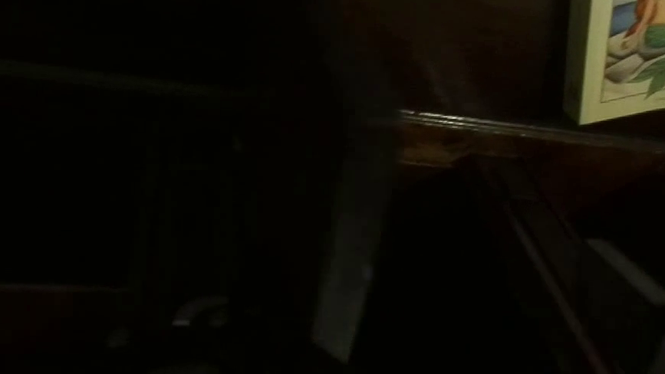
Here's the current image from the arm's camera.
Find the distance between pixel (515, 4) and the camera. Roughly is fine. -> Approximately 32 cm
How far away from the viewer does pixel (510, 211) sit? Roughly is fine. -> Approximately 35 cm
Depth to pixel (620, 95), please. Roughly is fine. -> Approximately 35 cm
